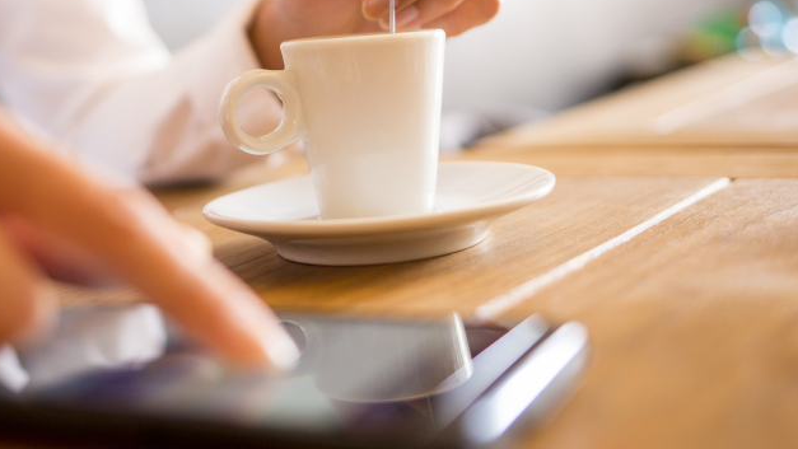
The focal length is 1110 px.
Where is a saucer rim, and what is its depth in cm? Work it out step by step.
Pixel: (383, 220)
Edges: (208, 220), (551, 190)
Apparent span = sqrt((551 - 208)^2 + (220 - 190)^2) = 344 px
True span ≈ 11.4 cm
Distance = focal length * true span / apparent span = 1110 * 11.4 / 344 = 36.8 cm
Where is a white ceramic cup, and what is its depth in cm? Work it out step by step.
Pixel: (357, 118)
Edges: (237, 78), (438, 146)
Apparent span = sqrt((438 - 237)^2 + (146 - 78)^2) = 212 px
True span ≈ 8.1 cm
Distance = focal length * true span / apparent span = 1110 * 8.1 / 212 = 42.4 cm
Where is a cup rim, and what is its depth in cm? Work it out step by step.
Pixel: (360, 37)
Edges: (280, 43), (443, 32)
Apparent span = sqrt((443 - 280)^2 + (43 - 32)^2) = 163 px
True span ≈ 5.9 cm
Distance = focal length * true span / apparent span = 1110 * 5.9 / 163 = 40.2 cm
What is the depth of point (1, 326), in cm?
26.8
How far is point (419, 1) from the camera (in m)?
0.533
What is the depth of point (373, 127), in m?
0.417
